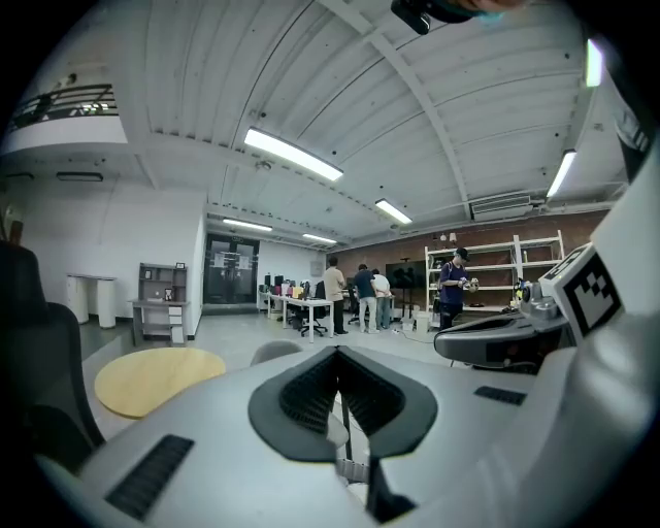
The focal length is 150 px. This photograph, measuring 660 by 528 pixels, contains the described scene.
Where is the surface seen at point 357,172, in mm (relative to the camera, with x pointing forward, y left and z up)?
(2226, -404, 1501)

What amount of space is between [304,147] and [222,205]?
2.614 m

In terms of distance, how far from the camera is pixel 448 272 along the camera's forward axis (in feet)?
6.683

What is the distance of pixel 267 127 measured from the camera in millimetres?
1364

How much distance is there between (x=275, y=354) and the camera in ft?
2.516

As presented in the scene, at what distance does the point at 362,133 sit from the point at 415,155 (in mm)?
808

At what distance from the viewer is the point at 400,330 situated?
3.317 meters

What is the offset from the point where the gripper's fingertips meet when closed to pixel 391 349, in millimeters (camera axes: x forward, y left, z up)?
(2228, -981, -1294)

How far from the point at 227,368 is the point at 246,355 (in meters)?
0.455

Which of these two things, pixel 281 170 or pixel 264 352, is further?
pixel 281 170

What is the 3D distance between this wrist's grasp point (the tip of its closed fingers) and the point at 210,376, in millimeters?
703

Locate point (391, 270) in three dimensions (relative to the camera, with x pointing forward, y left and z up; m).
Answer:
(4.257, -1.685, -0.079)

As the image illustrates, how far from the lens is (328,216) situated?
3.895 metres

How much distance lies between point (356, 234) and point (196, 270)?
4642mm

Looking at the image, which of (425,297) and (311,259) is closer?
(425,297)

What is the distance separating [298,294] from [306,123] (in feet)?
8.907

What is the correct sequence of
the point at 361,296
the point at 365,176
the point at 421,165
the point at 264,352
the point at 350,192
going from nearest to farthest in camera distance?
the point at 264,352, the point at 421,165, the point at 365,176, the point at 350,192, the point at 361,296

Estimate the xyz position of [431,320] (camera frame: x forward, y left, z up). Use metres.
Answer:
(3.195, -2.329, -1.221)

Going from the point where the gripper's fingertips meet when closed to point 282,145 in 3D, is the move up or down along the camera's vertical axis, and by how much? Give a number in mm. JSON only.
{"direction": "up", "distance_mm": 1265}

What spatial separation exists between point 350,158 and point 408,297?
365.1 cm

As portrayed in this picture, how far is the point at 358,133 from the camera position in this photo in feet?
4.908

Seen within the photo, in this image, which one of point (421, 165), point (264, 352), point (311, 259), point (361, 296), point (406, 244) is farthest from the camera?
point (311, 259)

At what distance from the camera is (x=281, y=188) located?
2665 millimetres

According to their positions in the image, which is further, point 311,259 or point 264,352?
point 311,259

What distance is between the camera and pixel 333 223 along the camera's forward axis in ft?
14.367

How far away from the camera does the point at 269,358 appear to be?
0.739 meters

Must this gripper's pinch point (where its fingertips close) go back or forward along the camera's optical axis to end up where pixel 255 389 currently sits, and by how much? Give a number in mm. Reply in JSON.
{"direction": "back", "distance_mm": 57}
